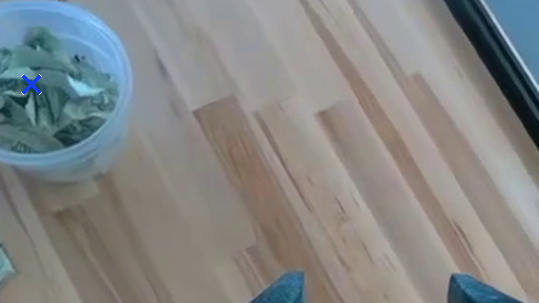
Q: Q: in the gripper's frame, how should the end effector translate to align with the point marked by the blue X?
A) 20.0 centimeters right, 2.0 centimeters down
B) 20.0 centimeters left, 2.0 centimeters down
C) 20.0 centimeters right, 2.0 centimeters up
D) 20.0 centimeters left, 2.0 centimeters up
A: D
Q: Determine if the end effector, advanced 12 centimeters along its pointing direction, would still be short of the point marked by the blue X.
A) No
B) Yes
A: B
